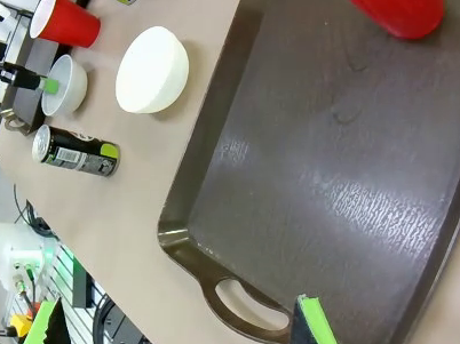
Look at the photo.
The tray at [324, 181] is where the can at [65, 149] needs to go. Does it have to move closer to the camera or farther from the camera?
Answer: closer
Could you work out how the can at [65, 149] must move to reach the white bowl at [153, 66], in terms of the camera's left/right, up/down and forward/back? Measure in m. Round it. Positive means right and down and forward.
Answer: +0.12, -0.09, -0.05
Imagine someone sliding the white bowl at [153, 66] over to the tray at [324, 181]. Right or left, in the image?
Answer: right
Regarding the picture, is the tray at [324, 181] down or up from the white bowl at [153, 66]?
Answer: down
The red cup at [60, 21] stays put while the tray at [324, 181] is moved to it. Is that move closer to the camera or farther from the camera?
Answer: farther
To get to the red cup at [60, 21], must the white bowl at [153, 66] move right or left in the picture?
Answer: left
